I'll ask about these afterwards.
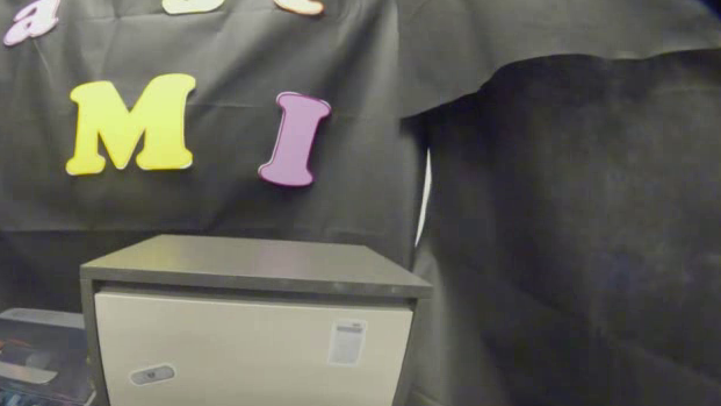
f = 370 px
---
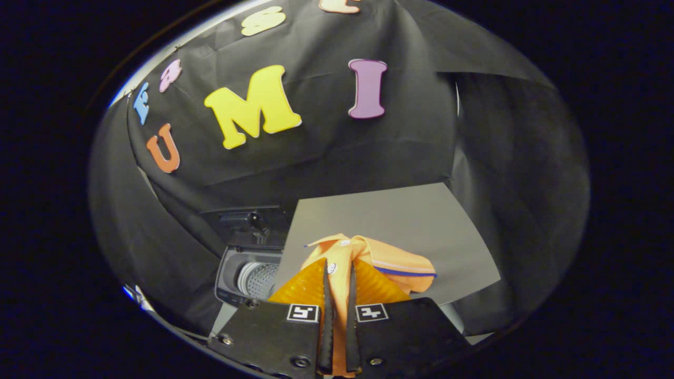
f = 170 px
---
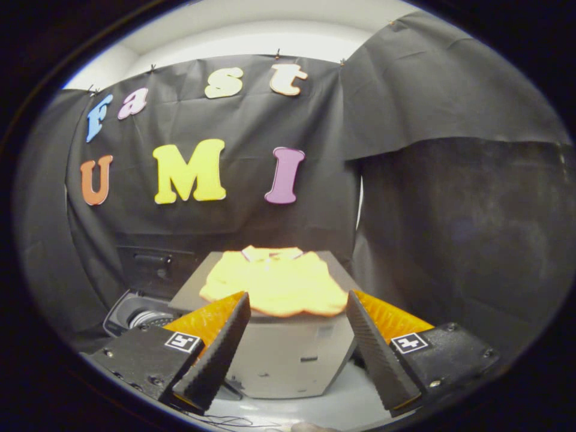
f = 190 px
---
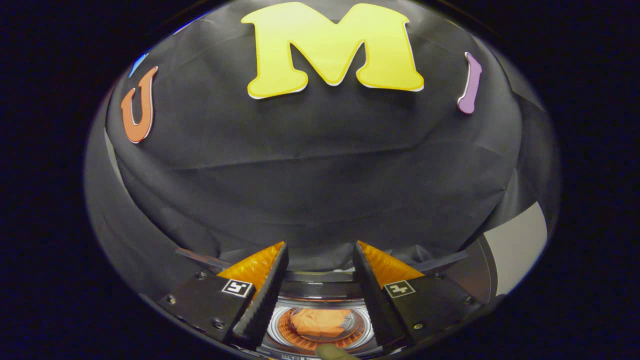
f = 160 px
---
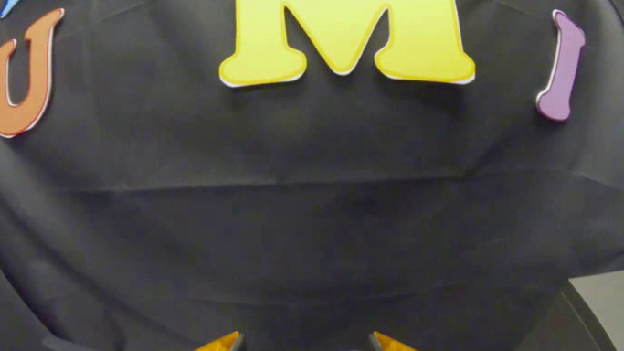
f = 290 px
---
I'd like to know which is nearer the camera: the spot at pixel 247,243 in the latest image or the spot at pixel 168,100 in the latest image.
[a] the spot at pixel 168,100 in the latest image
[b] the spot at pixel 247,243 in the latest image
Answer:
a
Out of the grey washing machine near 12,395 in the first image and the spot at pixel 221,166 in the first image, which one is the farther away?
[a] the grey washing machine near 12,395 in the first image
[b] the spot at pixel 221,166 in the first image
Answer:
b
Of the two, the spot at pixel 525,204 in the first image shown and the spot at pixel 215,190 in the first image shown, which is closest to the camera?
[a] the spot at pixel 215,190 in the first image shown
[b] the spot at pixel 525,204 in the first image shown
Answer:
b
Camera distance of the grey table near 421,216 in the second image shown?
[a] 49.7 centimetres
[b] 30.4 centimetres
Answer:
b
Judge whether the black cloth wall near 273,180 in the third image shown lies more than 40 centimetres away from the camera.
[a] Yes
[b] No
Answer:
a
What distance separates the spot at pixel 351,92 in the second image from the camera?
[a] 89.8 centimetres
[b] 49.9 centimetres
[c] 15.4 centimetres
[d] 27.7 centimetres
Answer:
b
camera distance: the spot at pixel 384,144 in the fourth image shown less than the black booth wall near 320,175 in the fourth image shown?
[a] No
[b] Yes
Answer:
b
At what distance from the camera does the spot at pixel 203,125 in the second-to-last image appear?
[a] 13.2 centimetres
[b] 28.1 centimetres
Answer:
b
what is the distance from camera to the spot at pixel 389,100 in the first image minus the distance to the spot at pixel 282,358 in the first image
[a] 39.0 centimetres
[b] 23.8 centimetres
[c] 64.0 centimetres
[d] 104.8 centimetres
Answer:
c
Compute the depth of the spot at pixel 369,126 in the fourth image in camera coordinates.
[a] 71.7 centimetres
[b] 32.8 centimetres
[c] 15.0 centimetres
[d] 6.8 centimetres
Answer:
b
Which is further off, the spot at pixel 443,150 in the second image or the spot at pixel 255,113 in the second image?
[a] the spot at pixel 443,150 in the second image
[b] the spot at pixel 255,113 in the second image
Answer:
a
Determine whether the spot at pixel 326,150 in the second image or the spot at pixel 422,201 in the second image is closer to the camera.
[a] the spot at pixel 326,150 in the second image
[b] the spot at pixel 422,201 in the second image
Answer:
b
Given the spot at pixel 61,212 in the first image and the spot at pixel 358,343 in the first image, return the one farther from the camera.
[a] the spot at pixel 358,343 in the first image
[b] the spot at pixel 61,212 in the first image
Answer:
b
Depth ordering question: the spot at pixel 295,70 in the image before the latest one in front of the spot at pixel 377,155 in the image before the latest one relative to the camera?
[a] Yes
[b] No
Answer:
a
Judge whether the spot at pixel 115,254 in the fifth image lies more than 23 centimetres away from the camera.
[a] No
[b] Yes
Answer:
b
